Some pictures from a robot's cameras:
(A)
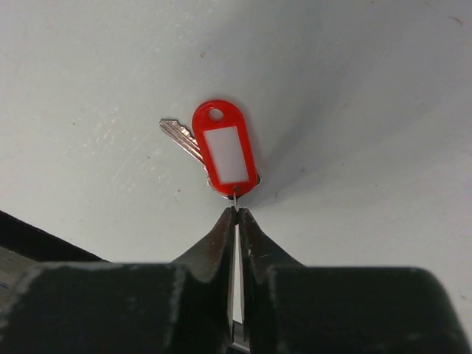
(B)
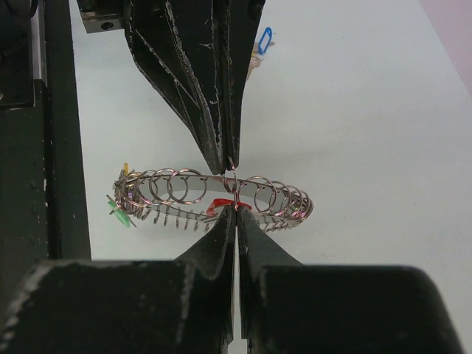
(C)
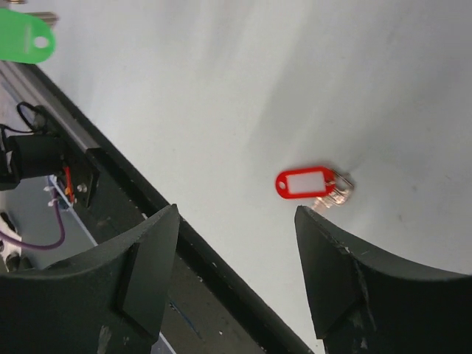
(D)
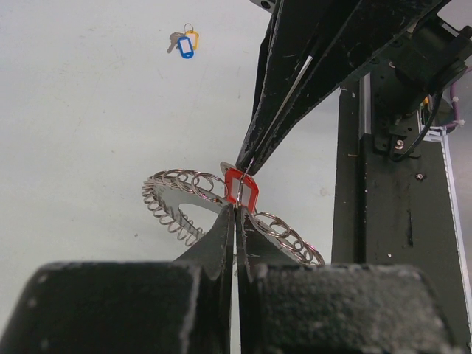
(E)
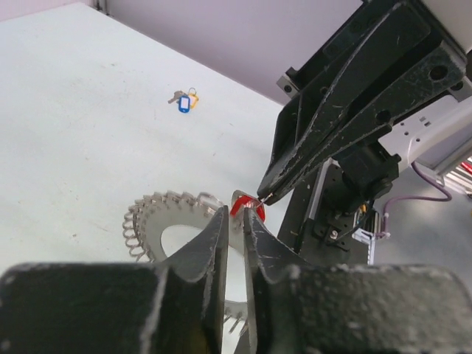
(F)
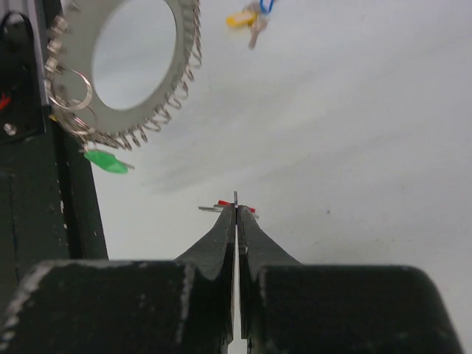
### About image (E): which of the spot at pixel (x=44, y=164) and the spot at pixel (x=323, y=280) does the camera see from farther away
The spot at pixel (x=44, y=164)

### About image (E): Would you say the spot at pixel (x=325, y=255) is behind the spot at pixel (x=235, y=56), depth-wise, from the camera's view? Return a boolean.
False

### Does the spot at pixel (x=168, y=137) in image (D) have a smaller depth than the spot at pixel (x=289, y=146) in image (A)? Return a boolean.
False

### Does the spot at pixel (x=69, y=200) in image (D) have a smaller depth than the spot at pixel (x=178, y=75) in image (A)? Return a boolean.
False

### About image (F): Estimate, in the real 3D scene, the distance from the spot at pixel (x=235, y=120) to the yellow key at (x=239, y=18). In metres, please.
About 0.157 m

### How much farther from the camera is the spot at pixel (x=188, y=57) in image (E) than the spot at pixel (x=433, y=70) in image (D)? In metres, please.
0.402 m

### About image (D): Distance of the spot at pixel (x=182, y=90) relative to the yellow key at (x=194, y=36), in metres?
About 0.127 m

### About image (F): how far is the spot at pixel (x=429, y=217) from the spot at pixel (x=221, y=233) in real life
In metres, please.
About 0.293 m

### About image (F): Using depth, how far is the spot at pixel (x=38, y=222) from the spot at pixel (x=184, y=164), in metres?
About 0.187 m

